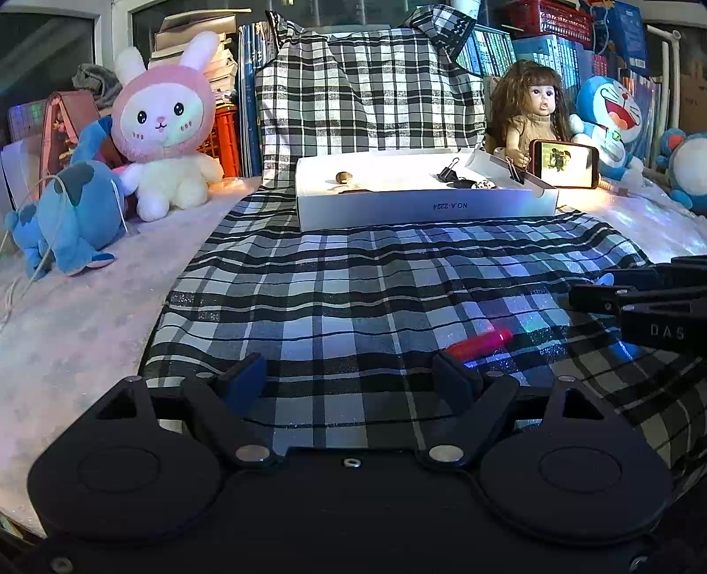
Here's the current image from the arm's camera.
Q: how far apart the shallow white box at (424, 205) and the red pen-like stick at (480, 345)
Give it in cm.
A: Roughly 18.4 cm.
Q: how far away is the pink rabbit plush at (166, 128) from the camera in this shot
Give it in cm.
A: Roughly 37.3 cm.
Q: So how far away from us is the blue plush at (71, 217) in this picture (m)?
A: Roughly 0.279 m.
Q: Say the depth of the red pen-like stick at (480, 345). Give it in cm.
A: Roughly 16.5 cm.
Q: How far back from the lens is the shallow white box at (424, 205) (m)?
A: Roughly 0.315 m.
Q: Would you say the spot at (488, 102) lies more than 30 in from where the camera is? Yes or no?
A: No.
